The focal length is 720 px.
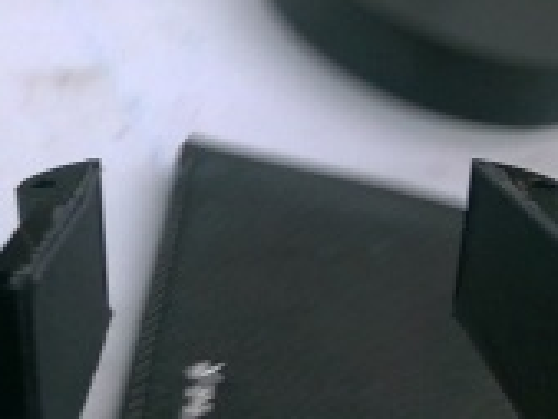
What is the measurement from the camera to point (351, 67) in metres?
0.261

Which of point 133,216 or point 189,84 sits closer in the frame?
point 133,216

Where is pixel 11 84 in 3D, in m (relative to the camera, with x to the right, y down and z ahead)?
(-0.083, -0.039, 0.216)

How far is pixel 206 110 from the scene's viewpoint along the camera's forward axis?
23.2 cm

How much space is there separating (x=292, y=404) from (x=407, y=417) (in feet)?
0.093

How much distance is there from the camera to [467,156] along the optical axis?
9.96 inches

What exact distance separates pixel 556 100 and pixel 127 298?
17.5 cm

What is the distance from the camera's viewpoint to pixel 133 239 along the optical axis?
0.188 m

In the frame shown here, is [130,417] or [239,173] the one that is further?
[239,173]

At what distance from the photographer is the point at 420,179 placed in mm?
238

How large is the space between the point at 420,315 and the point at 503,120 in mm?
103

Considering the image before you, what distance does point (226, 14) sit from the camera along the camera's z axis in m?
0.274

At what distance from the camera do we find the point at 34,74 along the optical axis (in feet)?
0.727

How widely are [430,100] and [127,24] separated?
11.1 centimetres

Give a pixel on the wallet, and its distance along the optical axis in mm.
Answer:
[331,390], 171 mm

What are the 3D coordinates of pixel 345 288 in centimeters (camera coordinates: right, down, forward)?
(1.7, 2.1, 19.3)

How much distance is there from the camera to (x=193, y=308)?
0.577 ft

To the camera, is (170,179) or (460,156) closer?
(170,179)
